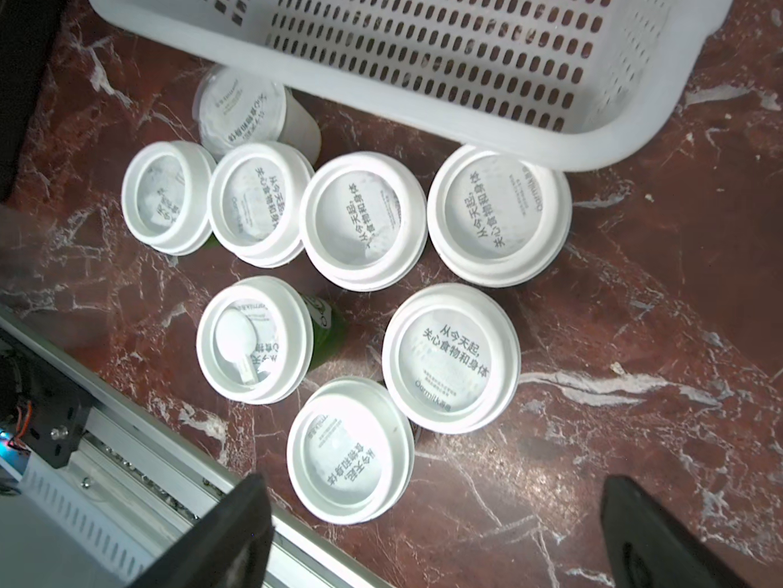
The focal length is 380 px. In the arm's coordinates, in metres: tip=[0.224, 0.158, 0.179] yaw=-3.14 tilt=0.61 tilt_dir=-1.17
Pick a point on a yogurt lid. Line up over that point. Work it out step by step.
Yogurt lid: at (497, 200)
Going straight down, the gripper lands at: (486, 410)
Offset right in the image ≈ 0.005 m
Offset up in the image ≈ 0.097 m
Image right, in the arm's axes = (cos(yaw), sin(yaw)) = (cos(-3.14), sin(-3.14)) = (-1.000, -0.002)
Image up, in the arm's axes = (-sin(yaw), cos(yaw)) = (0.002, -1.000)
Move = offset right × image right + offset up × image up = 0.005 × (-1.000, -0.002) + 0.097 × (0.002, -1.000) = (-0.005, -0.097) m
Target = tip + move = (0.224, 0.158) + (-0.005, -0.097) = (0.219, 0.061) m
Distance to move = √((-0.005)² + (-0.097)²) = 0.097 m
Lined up to begin with (within 0.02 m)? 0.097 ≥ 0.02, so no
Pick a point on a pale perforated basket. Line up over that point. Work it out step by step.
Pale perforated basket: at (528, 48)
Going straight down, the gripper lands at: (486, 410)
Offset right in the image ≈ 0.020 m
Offset up in the image ≈ 0.209 m
Image right, in the arm's axes = (cos(yaw), sin(yaw)) = (cos(-3.14), sin(-3.14)) = (-1.000, -0.002)
Image up, in the arm's axes = (-sin(yaw), cos(yaw)) = (0.002, -1.000)
Move = offset right × image right + offset up × image up = 0.020 × (-1.000, -0.002) + 0.209 × (0.002, -1.000) = (-0.020, -0.209) m
Target = tip + move = (0.224, 0.158) + (-0.020, -0.209) = (0.204, -0.051) m
Distance to move = √((-0.020)² + (-0.209)²) = 0.210 m
Lined up to begin with (within 0.02 m)? 0.210 ≥ 0.02, so no
